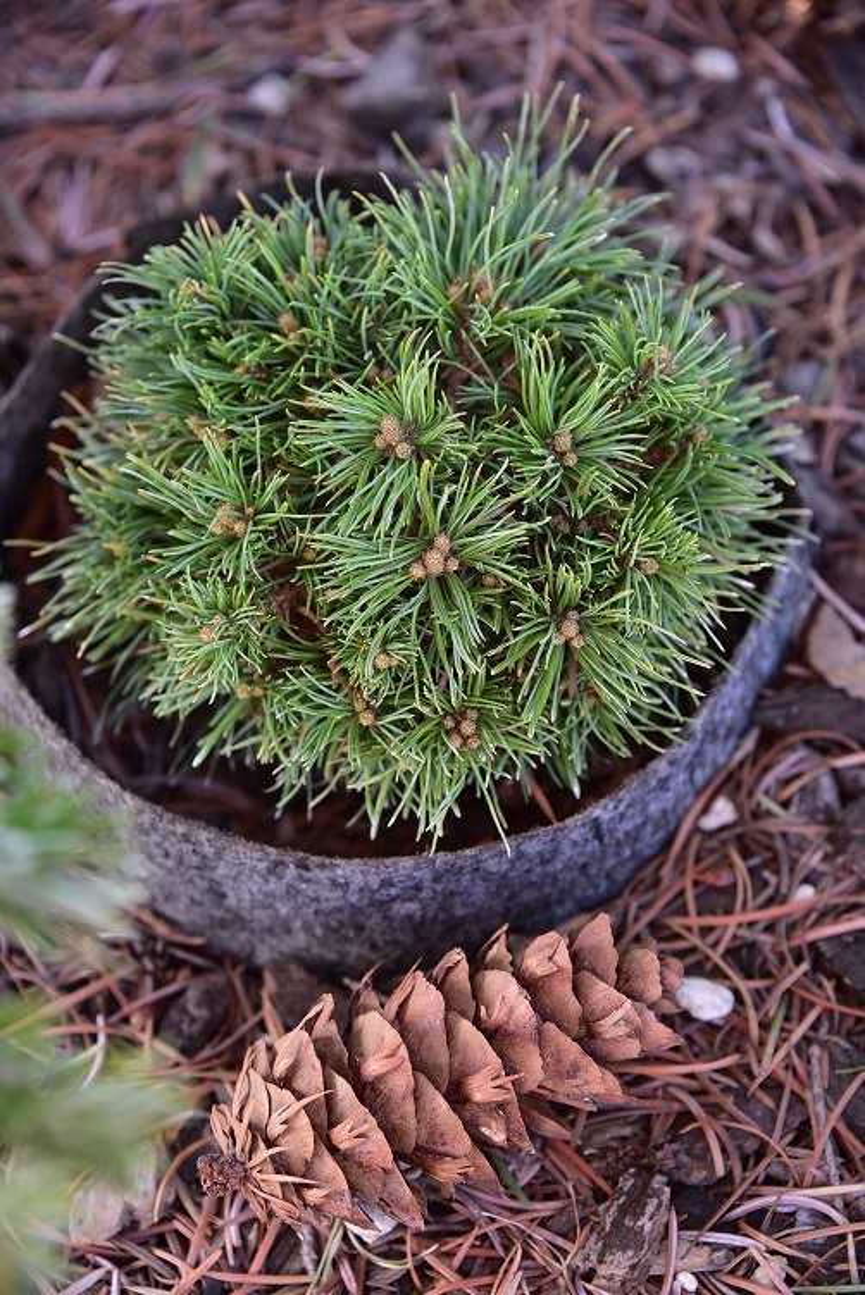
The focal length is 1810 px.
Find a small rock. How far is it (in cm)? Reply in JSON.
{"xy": [397, 90], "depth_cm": 38.9}
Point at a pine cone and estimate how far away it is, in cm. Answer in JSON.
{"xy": [436, 1077], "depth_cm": 27.3}
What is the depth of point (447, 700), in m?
0.28
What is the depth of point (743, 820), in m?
0.32
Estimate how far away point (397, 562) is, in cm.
27.1
